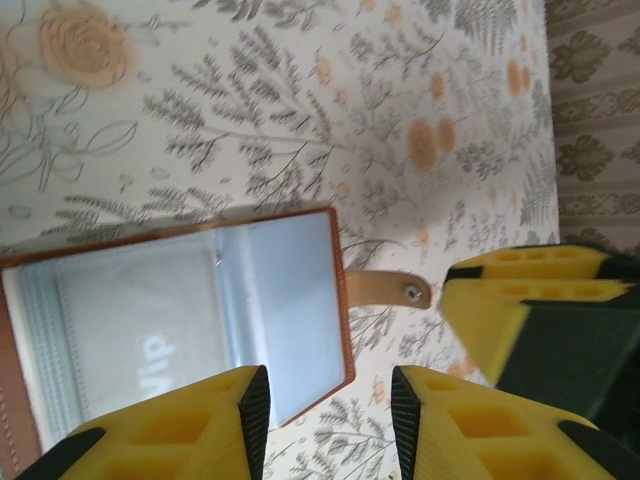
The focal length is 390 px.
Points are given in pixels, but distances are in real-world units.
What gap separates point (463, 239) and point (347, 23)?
0.202m

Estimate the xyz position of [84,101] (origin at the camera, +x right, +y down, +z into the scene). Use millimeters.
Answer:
(-84, -49, 135)

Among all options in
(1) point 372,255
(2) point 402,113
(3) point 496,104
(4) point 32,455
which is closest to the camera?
(4) point 32,455

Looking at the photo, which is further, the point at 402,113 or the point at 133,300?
the point at 402,113

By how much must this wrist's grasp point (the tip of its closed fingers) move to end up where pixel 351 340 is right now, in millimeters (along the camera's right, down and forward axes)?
(15, 26, 143)

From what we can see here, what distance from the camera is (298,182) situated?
20.5cm

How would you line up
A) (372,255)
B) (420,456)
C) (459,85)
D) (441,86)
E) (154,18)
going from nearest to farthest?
(420,456), (154,18), (372,255), (441,86), (459,85)

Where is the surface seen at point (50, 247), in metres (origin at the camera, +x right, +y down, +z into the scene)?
(-0.091, 0.002, 0.128)

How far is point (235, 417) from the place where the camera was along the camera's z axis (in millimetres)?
67

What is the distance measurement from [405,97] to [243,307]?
190 millimetres

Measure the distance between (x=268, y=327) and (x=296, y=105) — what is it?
114 millimetres

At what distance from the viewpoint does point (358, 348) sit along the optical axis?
24.2 centimetres

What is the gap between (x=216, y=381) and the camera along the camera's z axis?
81 mm

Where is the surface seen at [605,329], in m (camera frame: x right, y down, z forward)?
(0.091, 0.029, 0.124)

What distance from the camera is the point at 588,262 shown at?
160 millimetres

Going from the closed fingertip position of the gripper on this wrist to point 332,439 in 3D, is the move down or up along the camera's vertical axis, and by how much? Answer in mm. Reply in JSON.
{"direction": "down", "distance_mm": 82}

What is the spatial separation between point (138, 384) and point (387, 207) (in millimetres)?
180

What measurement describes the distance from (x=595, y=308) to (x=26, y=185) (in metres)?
0.187

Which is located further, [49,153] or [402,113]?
[402,113]

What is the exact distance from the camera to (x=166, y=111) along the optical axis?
0.155 m

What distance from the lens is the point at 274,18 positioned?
192mm

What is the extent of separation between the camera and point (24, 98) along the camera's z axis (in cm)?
12.3

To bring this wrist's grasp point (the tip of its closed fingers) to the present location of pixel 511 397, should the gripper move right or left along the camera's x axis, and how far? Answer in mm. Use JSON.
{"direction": "right", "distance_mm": 33}

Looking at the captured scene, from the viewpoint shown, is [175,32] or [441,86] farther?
[441,86]

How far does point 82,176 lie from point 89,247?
0.082 feet

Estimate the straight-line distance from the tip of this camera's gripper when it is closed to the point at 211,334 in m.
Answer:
0.082

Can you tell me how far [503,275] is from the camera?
17.0 cm
